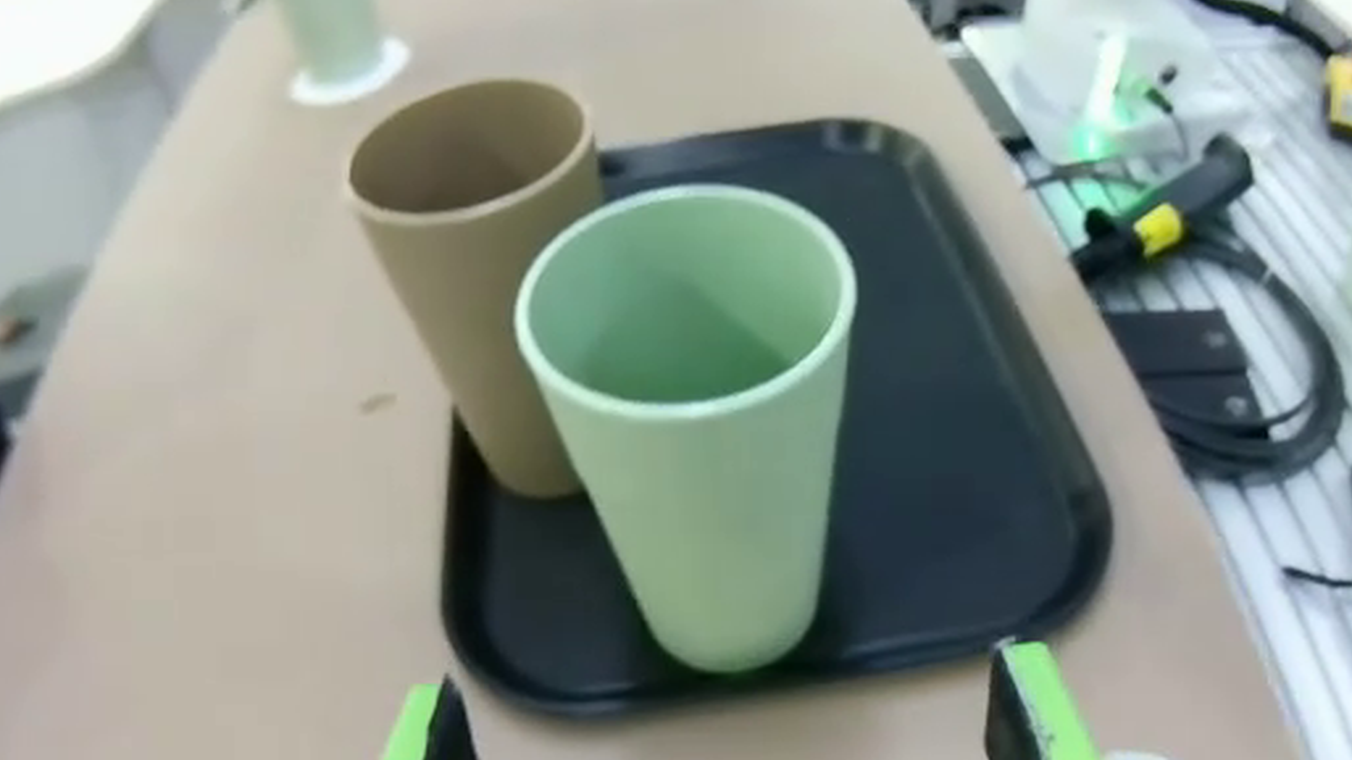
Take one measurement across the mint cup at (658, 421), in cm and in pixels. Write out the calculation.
Physical size ≈ 7.6 cm
Endpoints: (547, 408), (834, 444)
Size in pixels = √((834 − 547)² + (444 − 408)²) = 289 px
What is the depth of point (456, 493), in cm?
38.9
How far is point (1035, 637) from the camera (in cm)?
32.1
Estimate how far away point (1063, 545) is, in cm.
35.1
